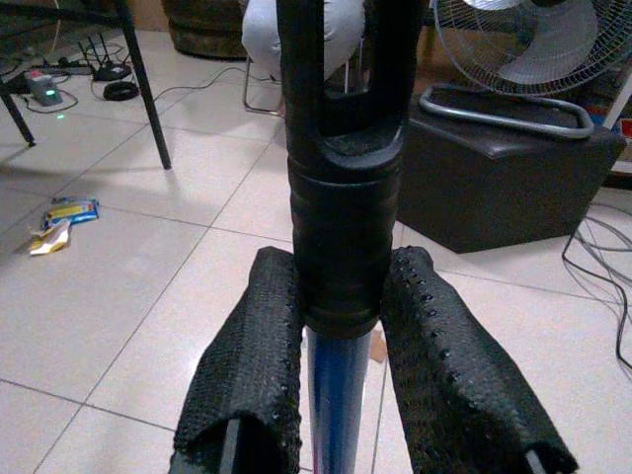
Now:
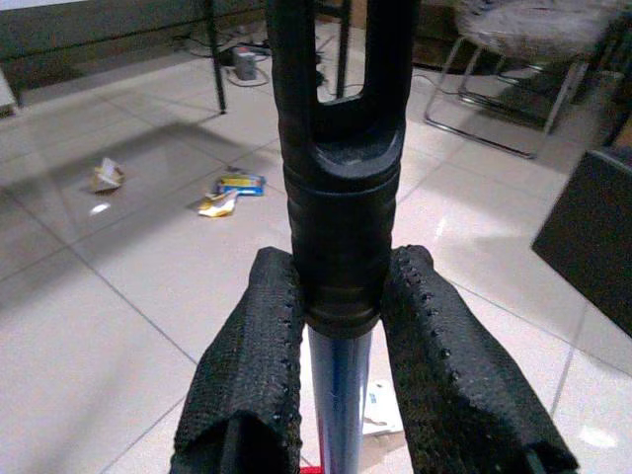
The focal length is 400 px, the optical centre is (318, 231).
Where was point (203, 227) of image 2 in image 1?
[40, 267]
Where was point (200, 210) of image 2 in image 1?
[32, 251]
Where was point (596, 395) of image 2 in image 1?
hidden
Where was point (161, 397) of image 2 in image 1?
[35, 454]
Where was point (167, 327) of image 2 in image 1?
[23, 382]
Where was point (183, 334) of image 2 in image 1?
[45, 382]
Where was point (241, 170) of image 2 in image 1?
[69, 198]
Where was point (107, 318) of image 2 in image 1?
out of view
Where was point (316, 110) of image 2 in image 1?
on the gripper
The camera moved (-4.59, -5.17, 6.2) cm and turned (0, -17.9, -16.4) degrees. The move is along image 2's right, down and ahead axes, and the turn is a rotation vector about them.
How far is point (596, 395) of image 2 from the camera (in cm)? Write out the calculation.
Match in image 1: hidden, so can't triangulate
Depth: about 76.9 cm
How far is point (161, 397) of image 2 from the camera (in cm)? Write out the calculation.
Match in image 1: (35, 454)
Lens distortion: small
Without the rotation = (35, 454) rotated by (0, 17.9, 16.4) degrees = (151, 359)
Parallax in y = 359 - 397 = -38 px
Pixels from centre = 359 - 231 = 128 px
Depth = (focal length * move down - pixels from centre * move ahead) / parallax = (400 * (-5.17) - 128 * 6.2) / (-38) = (-2068 - 793.6) / (-38) = -2861.6 / (-38) = 75.3 cm
